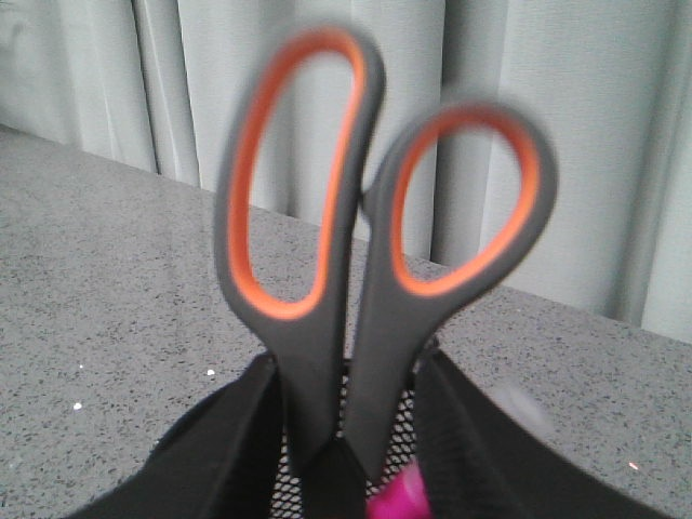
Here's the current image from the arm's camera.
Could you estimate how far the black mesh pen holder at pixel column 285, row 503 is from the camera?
162 millimeters
